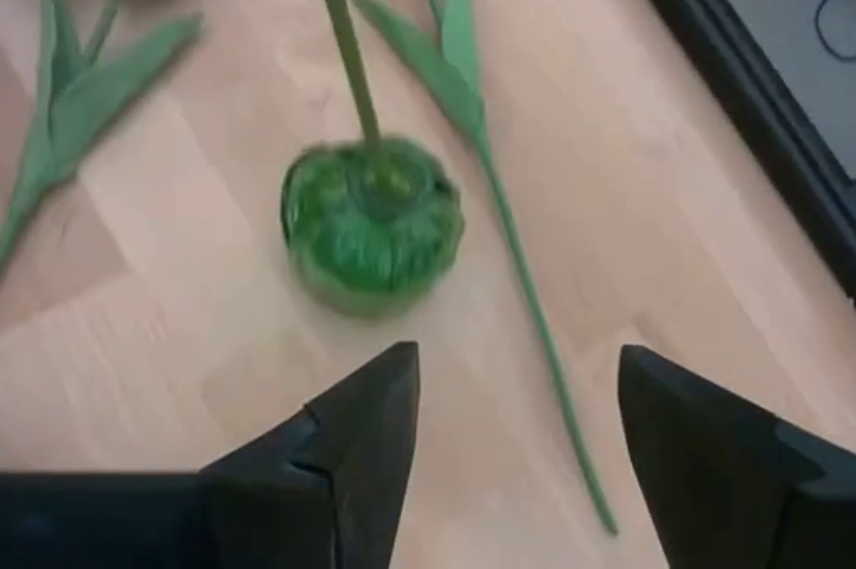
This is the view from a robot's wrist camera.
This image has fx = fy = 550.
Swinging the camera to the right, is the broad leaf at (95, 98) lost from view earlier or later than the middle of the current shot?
earlier
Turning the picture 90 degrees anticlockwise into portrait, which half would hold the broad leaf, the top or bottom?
bottom
